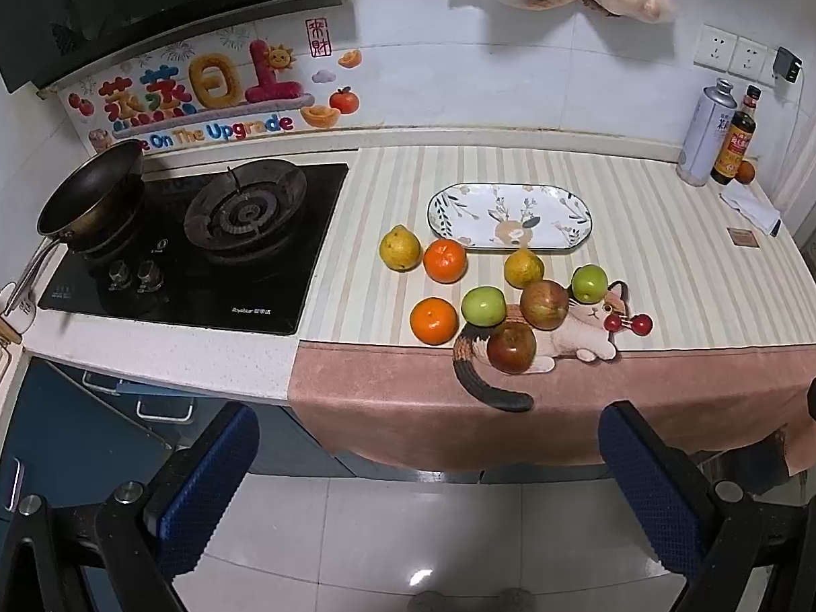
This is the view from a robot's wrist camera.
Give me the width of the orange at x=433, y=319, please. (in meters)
About 0.066 m, judging by the image.

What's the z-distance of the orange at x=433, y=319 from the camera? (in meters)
About 0.539 m.

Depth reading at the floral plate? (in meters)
Roughly 0.698 m.

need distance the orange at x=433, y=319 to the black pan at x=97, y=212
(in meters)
~0.687 m

